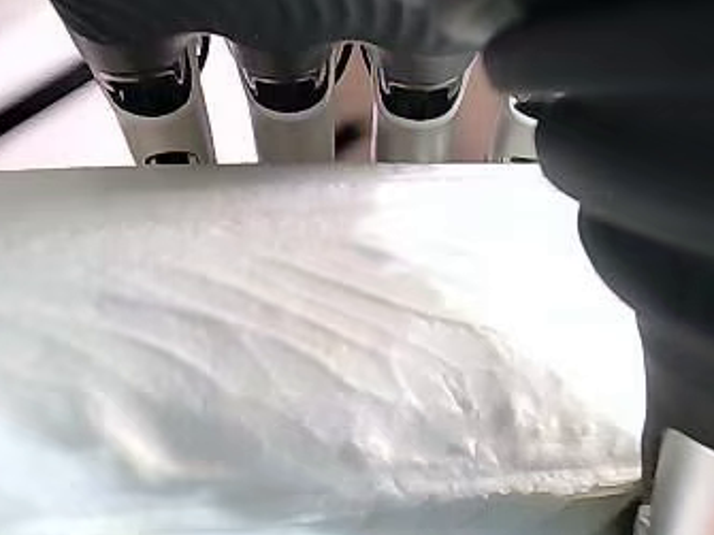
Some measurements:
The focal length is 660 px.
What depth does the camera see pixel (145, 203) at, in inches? 4.3in.
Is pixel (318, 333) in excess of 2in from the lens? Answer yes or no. Yes.
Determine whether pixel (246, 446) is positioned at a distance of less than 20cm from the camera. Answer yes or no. Yes.
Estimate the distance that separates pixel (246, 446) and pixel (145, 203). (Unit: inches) 1.7in.
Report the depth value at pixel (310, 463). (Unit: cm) 8.9cm.
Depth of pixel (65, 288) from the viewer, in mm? 99mm.
